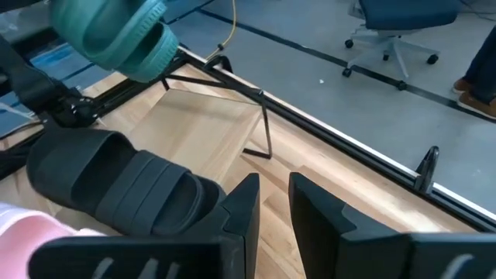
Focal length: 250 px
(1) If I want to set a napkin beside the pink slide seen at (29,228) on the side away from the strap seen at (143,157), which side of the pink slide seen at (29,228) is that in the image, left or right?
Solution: Left.
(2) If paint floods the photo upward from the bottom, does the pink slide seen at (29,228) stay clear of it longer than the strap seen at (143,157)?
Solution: No.
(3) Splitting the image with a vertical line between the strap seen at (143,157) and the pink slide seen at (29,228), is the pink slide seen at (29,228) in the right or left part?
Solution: Left.
